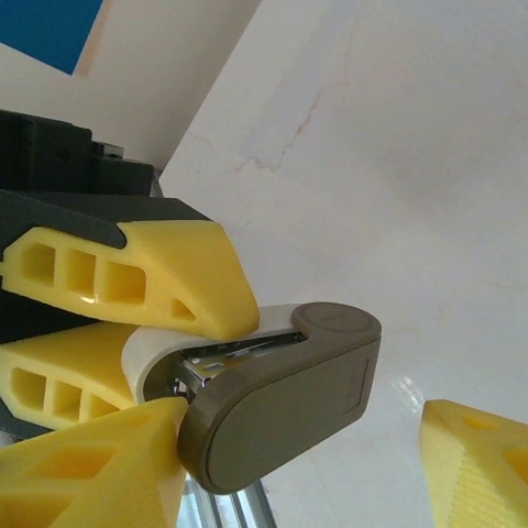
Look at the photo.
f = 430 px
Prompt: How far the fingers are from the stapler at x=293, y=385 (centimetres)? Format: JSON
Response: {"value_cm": 0.8}

